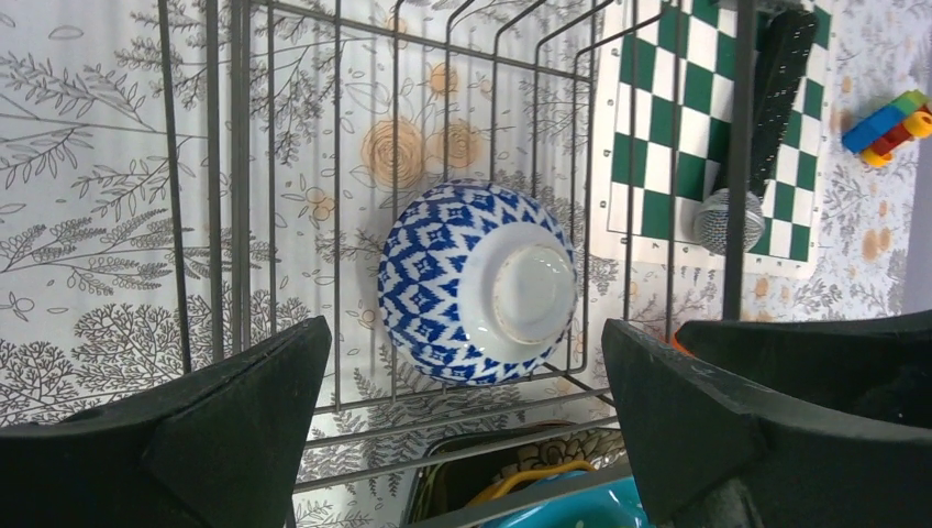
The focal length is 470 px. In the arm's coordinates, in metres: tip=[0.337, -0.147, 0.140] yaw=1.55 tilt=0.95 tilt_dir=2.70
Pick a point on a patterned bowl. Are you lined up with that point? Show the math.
Patterned bowl: at (477, 270)
Where the gripper would land, going straight down: (347, 295)
Gap right in the image ≈ 0.040 m
Gap up in the image ≈ 0.016 m
Image right, in the arm's axes = (cos(yaw), sin(yaw)) = (cos(1.55), sin(1.55)) = (0.021, 1.000)
Image up, in the arm's axes = (-sin(yaw), cos(yaw)) = (-1.000, 0.021)
Move = gap right · image right + gap up · image up = 0.040 · (0.021, 1.000) + 0.016 · (-1.000, 0.021) = (-0.015, 0.040) m
Goal = tip + move = (0.337, -0.147) + (-0.015, 0.040) = (0.322, -0.107) m
Distance to move = √((-0.015)² + 0.040²) = 0.043 m
Lined up (within 0.02 m)? 0.043 ≥ 0.02, so no
